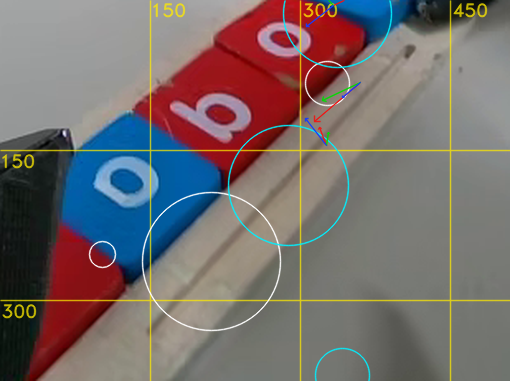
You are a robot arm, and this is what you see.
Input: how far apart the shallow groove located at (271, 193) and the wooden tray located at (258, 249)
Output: 15 millimetres
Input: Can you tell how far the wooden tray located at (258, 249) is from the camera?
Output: 139 millimetres
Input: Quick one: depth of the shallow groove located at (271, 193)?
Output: 147 millimetres
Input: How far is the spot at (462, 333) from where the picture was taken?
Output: 132 millimetres
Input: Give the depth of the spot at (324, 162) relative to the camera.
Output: 154 millimetres
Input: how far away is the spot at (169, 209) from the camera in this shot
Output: 138 millimetres
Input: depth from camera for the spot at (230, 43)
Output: 171 millimetres
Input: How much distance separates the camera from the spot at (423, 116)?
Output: 169 millimetres
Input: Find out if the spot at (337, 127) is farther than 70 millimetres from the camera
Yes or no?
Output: yes
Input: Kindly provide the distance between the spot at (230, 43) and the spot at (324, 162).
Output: 43 millimetres
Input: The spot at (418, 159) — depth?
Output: 159 millimetres
